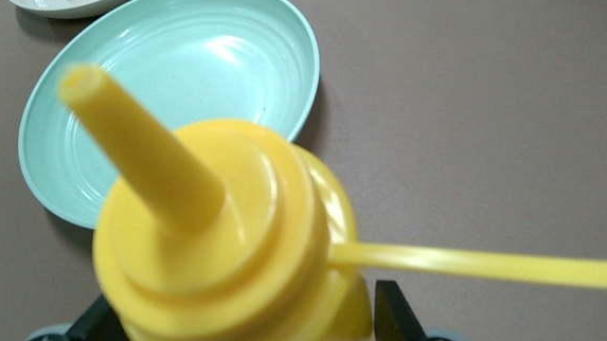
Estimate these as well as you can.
The axial distance from the jaws to the plate at [211, 49] is 14.9 cm.
Depth aside, aligning with the plate at [211, 49] needs a move of 4.3 cm to the left and 11.0 cm up.
Per the wrist feed, pointing the jaws at the yellow squeeze bottle at [222, 218] needs a move up.
